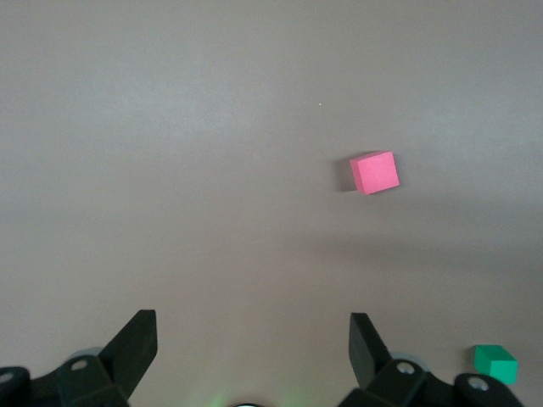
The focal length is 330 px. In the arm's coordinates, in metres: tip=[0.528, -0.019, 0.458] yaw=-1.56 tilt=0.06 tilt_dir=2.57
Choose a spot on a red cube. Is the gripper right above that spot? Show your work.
Red cube: pixel (374, 171)
Spot straight below the gripper: (277, 205)
Offset right in the picture ~ 0.166 m
Offset up in the picture ~ 0.063 m
Picture right, in the arm's axes = (cos(yaw), sin(yaw)) = (cos(-1.56), sin(-1.56)) = (0.011, -1.000)
Picture up, in the arm's axes = (-sin(yaw), cos(yaw)) = (1.000, 0.011)
Move = offset right * picture right + offset up * picture up = 0.166 * (0.011, -1.000) + 0.063 * (1.000, 0.011) = (0.065, -0.165) m
Goal = tip + move = (0.528, -0.019) + (0.065, -0.165) = (0.593, -0.184) m
Distance to move = sqrt(0.065**2 + (-0.165)**2) = 0.177 m
Lined up (within 0.02 m)? 0.177 >= 0.02, so no
